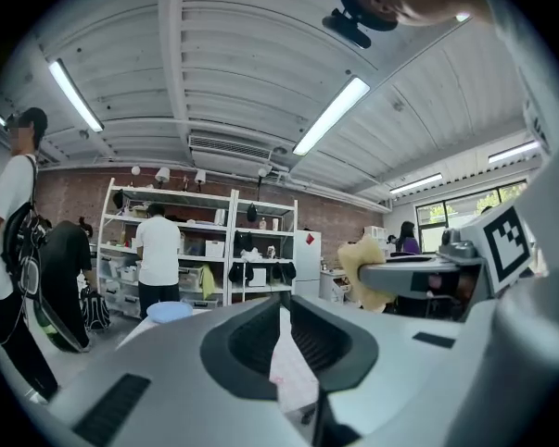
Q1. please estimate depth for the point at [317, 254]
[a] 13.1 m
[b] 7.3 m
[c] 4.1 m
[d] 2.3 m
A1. d

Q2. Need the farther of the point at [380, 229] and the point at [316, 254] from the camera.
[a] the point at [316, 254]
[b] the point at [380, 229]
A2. b

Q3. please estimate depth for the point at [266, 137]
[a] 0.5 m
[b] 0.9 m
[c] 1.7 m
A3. c

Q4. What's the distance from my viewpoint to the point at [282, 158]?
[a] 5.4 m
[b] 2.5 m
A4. b

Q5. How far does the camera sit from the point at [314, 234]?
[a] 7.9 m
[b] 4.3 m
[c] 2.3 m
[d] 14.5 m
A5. c

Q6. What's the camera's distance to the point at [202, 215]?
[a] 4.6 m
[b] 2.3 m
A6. b

